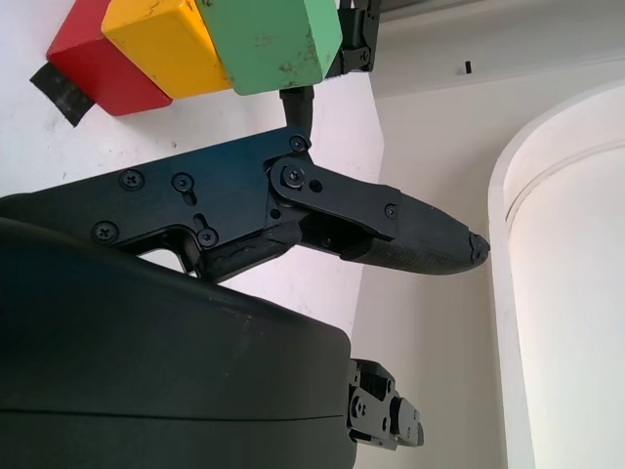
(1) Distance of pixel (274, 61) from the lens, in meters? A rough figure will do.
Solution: The depth is 0.18 meters.
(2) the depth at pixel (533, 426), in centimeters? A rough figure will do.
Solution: 79 centimeters.
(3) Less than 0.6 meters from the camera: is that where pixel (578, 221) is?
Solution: No.
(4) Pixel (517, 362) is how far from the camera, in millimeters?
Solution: I'd say 677 millimeters.
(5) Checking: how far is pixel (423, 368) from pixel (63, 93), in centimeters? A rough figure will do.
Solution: My estimate is 99 centimeters.
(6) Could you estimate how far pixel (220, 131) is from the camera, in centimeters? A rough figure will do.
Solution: Around 34 centimeters.
